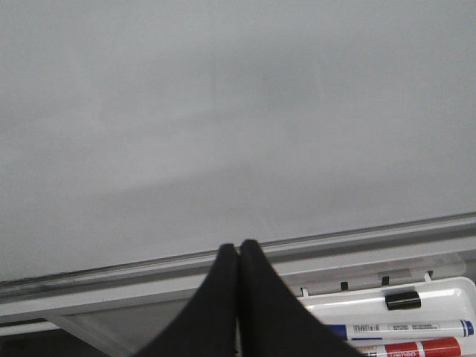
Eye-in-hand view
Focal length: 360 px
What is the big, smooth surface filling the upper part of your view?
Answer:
It looks like a whiteboard.
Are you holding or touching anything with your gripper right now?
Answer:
No, the gripper doesn't appear to be holding anything.
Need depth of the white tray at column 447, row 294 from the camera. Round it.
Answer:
Around 35 centimetres.
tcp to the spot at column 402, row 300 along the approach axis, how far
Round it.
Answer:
Around 19 centimetres.
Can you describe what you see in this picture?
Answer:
A large whitish board with a metal-looking frame fills most of the view, with a dark gripper at the bottom and a white tray of markers at the lower right.
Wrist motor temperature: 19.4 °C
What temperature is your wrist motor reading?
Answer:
My wrist motor is reading 19.4 °C.
